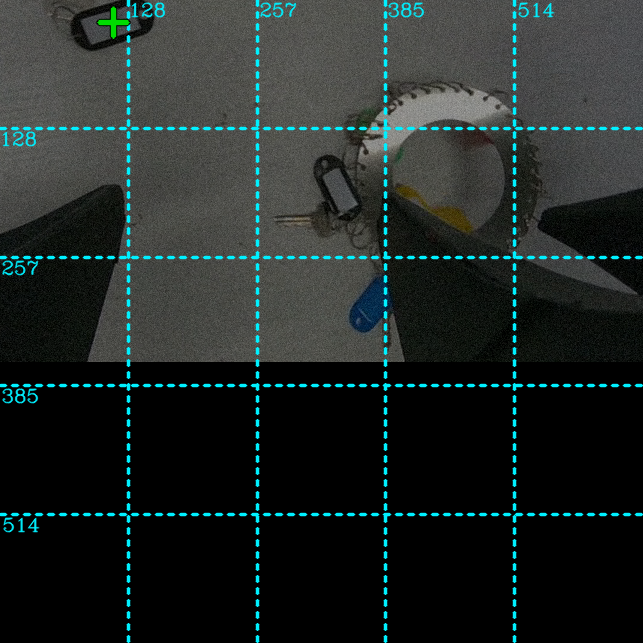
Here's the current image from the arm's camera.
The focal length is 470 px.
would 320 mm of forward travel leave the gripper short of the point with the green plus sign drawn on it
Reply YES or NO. NO.
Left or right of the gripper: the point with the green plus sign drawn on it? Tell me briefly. Should be left.
